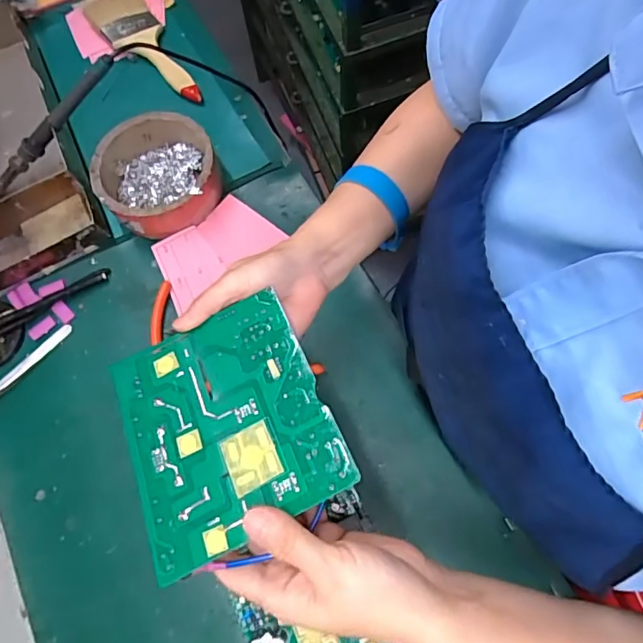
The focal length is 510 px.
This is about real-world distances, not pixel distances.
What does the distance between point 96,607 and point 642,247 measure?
1.561 feet

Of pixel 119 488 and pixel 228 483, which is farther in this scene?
pixel 119 488

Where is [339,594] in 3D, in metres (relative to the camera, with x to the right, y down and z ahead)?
(0.008, 0.124, 0.251)

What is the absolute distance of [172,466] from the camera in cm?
29.8

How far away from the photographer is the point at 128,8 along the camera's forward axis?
594mm

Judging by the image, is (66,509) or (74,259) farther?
(74,259)

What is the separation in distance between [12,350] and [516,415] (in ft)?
1.543

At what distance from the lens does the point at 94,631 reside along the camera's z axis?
44.2cm

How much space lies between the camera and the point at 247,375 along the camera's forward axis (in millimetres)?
311

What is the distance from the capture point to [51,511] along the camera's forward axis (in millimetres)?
465

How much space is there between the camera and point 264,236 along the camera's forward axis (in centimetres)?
52.5

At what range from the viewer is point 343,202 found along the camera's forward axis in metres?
0.362

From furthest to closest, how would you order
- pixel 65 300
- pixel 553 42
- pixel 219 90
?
pixel 219 90 > pixel 65 300 > pixel 553 42

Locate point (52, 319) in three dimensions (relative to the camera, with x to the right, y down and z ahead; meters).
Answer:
(-0.268, -0.005, 0.510)

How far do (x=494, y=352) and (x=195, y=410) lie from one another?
0.571 ft

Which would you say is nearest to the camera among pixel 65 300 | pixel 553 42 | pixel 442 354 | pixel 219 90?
pixel 553 42

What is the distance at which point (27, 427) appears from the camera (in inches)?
19.02

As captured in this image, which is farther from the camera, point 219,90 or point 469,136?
point 219,90

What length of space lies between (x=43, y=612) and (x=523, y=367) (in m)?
0.441

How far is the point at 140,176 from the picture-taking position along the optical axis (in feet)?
1.756

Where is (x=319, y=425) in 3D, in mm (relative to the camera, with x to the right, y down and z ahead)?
(-1, 56, 289)

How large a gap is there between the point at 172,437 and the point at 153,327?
22.7 cm

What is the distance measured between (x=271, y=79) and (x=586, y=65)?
1.290m
